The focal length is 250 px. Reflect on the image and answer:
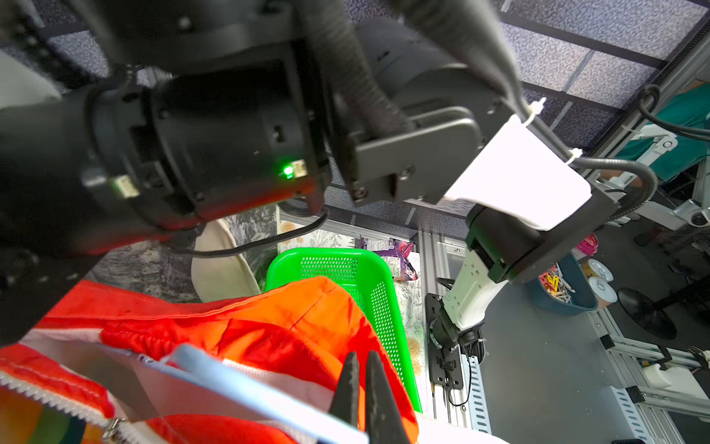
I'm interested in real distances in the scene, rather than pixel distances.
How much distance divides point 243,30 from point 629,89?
73.0 centimetres

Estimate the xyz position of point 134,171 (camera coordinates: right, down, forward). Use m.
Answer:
(-0.074, -0.015, 0.082)

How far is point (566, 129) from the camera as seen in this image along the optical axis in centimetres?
55.3

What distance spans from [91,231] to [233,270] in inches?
13.81

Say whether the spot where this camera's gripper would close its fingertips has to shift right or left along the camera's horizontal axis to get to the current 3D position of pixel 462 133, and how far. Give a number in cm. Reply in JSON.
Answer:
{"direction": "right", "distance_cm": 4.0}

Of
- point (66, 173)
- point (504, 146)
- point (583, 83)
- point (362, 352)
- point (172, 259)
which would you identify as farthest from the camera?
point (583, 83)

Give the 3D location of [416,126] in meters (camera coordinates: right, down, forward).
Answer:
(0.021, -0.032, 0.091)

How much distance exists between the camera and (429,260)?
740 millimetres

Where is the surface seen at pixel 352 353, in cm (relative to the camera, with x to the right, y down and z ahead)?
(-0.2, 4.7, 9.4)

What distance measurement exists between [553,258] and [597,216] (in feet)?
0.17

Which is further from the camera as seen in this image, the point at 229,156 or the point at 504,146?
the point at 504,146

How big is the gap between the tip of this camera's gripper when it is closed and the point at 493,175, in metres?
0.12

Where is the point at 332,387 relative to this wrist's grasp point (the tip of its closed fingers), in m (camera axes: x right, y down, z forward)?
(-0.019, 0.060, 0.081)

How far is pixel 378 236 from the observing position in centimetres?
81.3

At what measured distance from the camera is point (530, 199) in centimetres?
17.8

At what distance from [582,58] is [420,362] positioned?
2.115 feet

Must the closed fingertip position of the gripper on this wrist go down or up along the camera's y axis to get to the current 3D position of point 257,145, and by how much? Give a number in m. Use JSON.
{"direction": "up", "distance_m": 0.075}

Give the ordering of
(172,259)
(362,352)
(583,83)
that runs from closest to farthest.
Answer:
(362,352)
(172,259)
(583,83)

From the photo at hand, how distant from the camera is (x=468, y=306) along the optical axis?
0.39 meters

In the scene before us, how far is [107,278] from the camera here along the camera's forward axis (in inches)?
15.62

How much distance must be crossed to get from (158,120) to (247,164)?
30 mm

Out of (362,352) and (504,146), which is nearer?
(504,146)

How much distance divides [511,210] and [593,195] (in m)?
0.11

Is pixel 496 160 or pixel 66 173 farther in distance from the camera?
pixel 496 160

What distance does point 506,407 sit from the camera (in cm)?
51.6

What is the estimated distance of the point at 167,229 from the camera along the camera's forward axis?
0.10m

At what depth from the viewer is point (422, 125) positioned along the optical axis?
0.09 m
